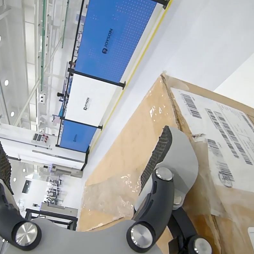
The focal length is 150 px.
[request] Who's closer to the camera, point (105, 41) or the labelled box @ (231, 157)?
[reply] labelled box @ (231, 157)
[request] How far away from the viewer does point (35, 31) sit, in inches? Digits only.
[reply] 149.1
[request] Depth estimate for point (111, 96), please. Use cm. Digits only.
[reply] 314.3
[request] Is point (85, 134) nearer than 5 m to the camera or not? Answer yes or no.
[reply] yes
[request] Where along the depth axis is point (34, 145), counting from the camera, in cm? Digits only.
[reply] 323.2
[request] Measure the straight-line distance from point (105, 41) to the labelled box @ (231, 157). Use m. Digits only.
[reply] 2.749
